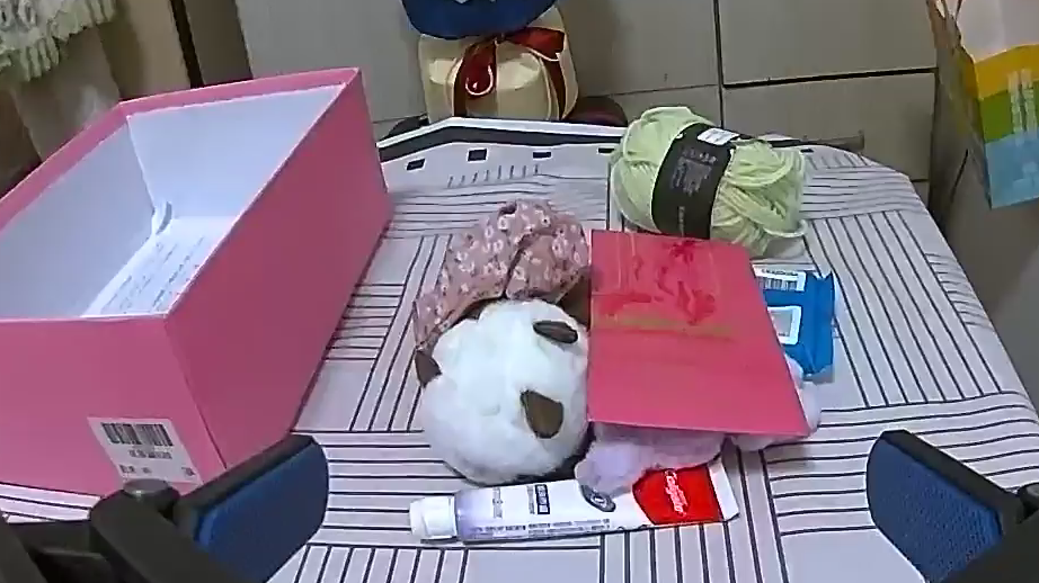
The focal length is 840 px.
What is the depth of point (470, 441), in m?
0.34
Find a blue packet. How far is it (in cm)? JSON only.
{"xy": [802, 303], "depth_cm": 43.3}
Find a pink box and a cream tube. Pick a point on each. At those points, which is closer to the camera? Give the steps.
Pink box: at (132, 267), depth ≈ 56.2 cm
Cream tube: at (671, 495), depth ≈ 34.2 cm
Depths: 34.2 < 56.2
Answer: cream tube
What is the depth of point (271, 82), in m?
0.55
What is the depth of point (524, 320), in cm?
35.4
